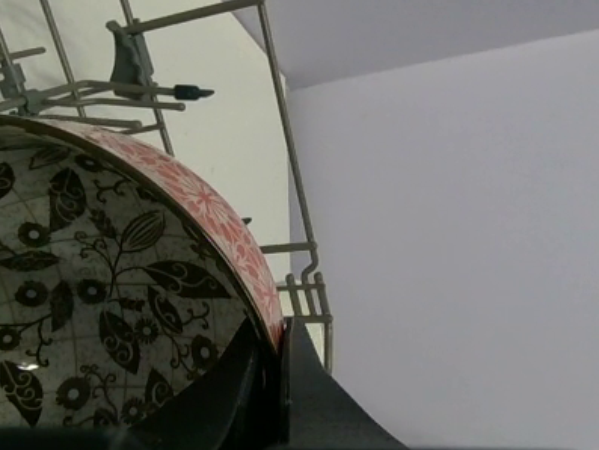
What depth would a depth sensor at the camera report for the surface at (479, 183)? 758 mm or so.
Can you see whether the surface at (94, 323) or the surface at (227, 402) is farther from the camera? The surface at (94, 323), it's more distant.
What's the depth to the surface at (510, 438)? Around 678 mm.
Find the distance between the surface at (571, 74) and the camera. Depth: 749 mm.
If I'm looking through this camera, how far away is the surface at (400, 406)? The camera is 728 mm from the surface at (400, 406).
